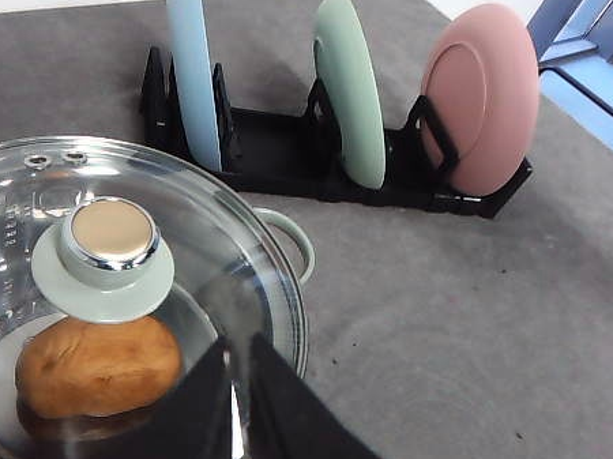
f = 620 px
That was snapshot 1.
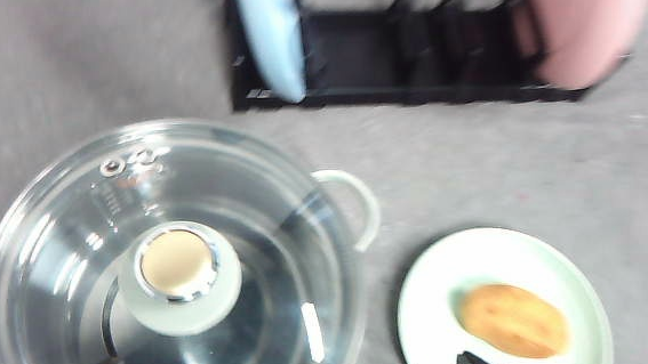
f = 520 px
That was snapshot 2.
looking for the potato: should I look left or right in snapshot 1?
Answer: left
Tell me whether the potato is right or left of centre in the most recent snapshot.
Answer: right
